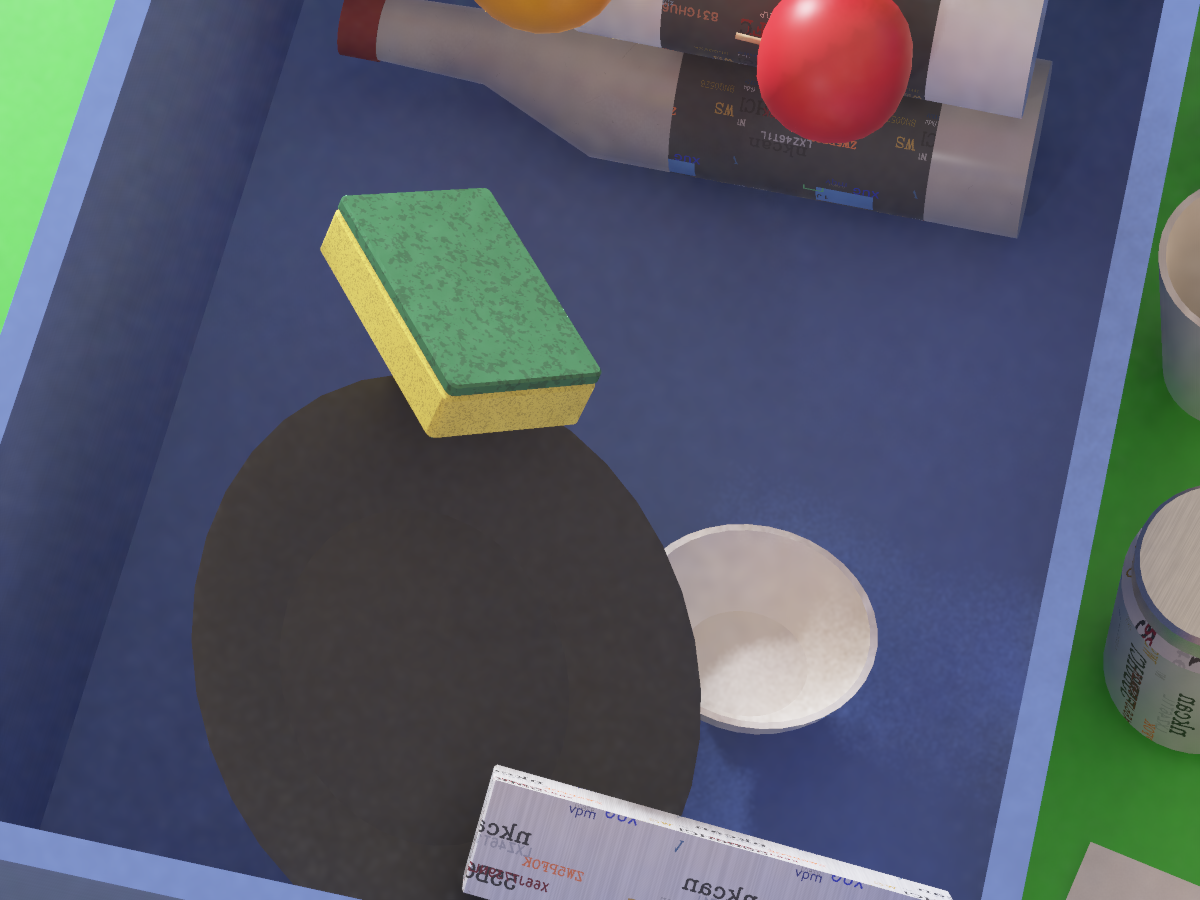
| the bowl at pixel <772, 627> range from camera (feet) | 5 |
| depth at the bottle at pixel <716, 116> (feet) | 5 |
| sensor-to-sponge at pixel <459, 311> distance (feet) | 5 |
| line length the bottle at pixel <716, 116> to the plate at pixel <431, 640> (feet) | 1 |
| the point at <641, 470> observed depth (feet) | 5 |
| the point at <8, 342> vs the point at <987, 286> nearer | point at <8, 342> |
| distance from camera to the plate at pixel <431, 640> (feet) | 5 |
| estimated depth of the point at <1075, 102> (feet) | 6 |
